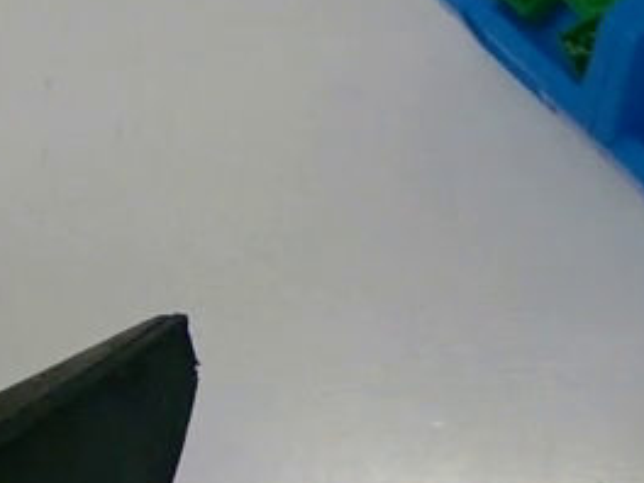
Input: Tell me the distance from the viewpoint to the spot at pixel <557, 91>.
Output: 47.7 cm.
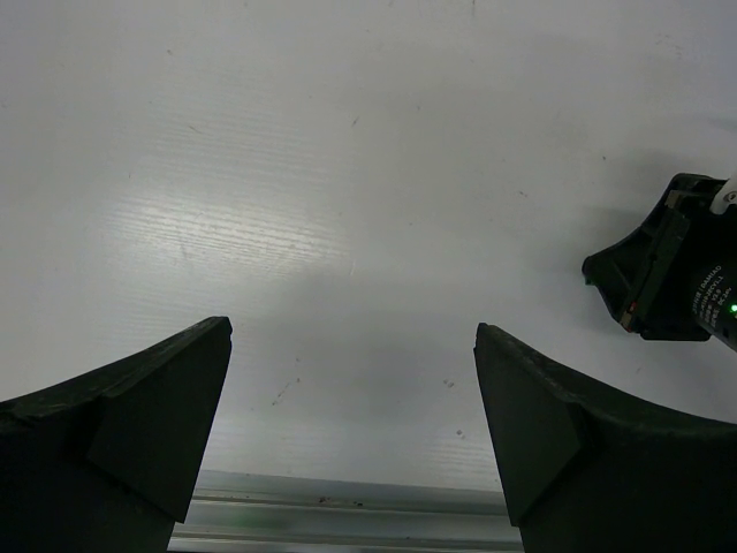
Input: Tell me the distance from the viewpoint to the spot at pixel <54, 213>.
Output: 31.1 cm.
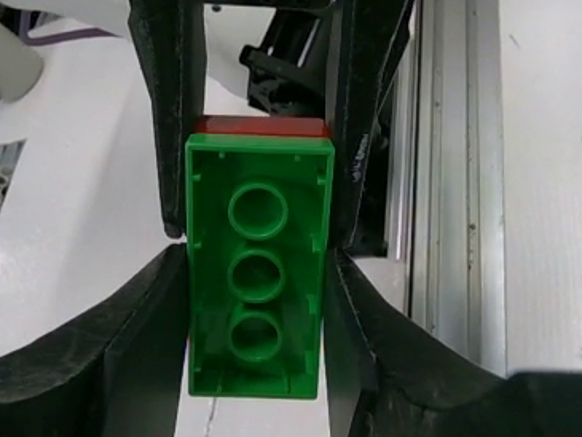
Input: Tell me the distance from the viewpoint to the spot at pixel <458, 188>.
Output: 46.8 cm.
